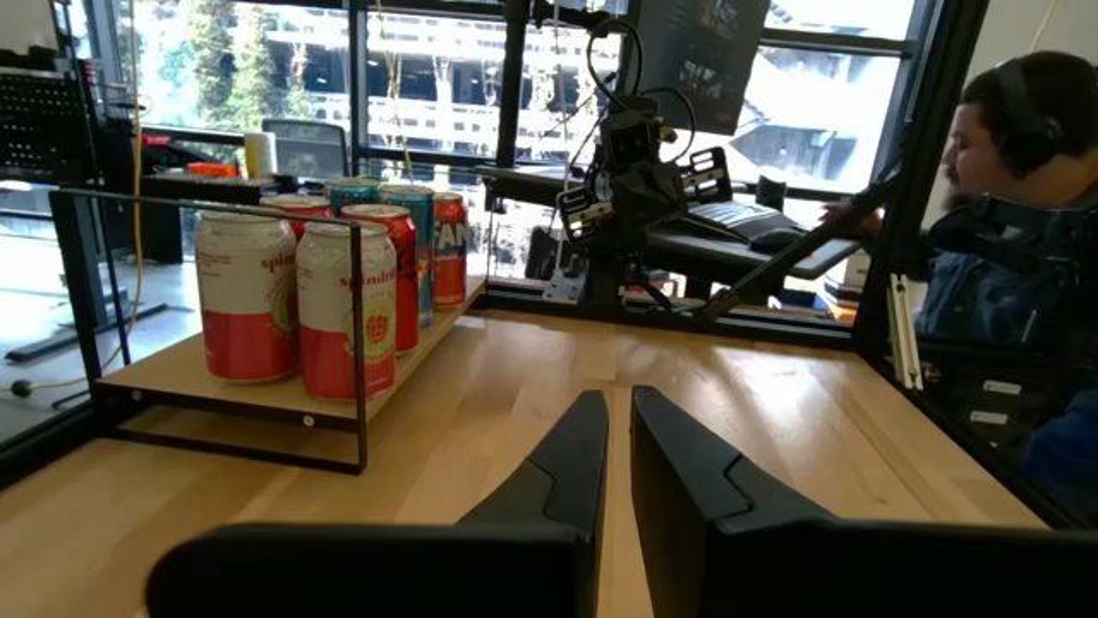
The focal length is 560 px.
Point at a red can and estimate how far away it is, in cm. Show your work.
Pixel: (452, 215)
Edge pixels: (450, 193), (450, 308)
Size in the image = 308 − 193 = 115 px
True size ≈ 12.3 cm
Depth = focal length × true size / size in the image = 560 × 12.3 / 115 = 59.9 cm
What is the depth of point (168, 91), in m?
3.076
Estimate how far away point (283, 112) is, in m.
3.172
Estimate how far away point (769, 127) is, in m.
3.392
